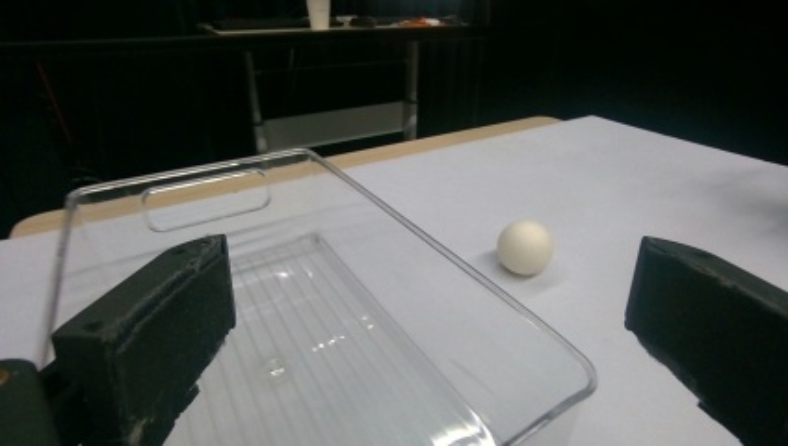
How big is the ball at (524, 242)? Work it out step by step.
True span ≈ 4.0 cm
Opposite edges: (524, 220), (524, 275)
Span in the image = 275 − 220 = 55 px
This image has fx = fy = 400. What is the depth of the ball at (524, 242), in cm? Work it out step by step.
Distance = focal length × true span ÷ span in the image = 400 × 4.0 ÷ 55 = 29.1 cm
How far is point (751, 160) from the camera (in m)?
0.513
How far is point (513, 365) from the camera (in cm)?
16.8
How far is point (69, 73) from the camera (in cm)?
117.1
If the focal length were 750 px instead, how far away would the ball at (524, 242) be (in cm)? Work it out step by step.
Distance = focal length × true span ÷ span in the image = 750 × 4.0 ÷ 55 = 54.5 cm
